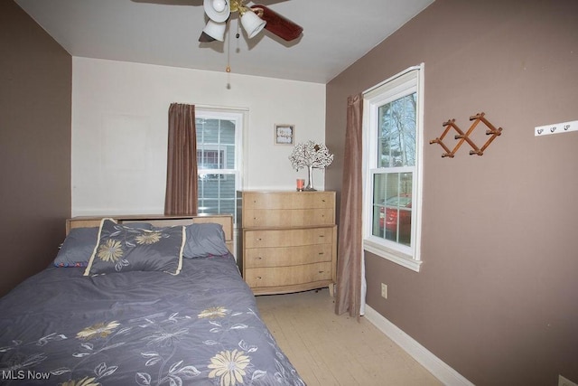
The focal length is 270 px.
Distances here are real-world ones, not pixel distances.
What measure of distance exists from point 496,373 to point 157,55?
371 cm

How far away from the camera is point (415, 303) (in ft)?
6.72

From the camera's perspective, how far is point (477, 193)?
1.58 metres

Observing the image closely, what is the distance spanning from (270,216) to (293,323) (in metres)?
1.06

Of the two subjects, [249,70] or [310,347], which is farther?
[249,70]

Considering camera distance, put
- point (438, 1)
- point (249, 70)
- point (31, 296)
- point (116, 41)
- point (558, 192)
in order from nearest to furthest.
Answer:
point (558, 192), point (31, 296), point (438, 1), point (116, 41), point (249, 70)

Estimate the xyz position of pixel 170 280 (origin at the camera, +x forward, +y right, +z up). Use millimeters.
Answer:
(1784, -788, -581)

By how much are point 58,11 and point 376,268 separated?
338 centimetres

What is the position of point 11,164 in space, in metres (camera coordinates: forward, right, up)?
(1.99, -2.05, 0.21)

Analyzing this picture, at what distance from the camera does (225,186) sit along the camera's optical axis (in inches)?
133

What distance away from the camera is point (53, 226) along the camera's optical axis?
2549 mm

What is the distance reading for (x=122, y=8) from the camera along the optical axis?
202 centimetres

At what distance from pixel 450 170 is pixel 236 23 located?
2.03 m

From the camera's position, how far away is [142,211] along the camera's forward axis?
305cm

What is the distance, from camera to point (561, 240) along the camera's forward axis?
1.19m

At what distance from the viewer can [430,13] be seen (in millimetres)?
1906

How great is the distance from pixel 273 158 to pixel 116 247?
6.48 ft

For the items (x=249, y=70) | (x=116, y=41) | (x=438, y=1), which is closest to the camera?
(x=438, y=1)

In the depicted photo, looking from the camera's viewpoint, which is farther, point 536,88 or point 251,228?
point 251,228

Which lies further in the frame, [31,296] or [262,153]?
[262,153]

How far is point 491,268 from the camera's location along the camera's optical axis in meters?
1.50

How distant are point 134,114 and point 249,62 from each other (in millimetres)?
1404

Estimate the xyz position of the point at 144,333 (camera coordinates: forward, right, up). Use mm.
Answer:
(1152, -617, -600)
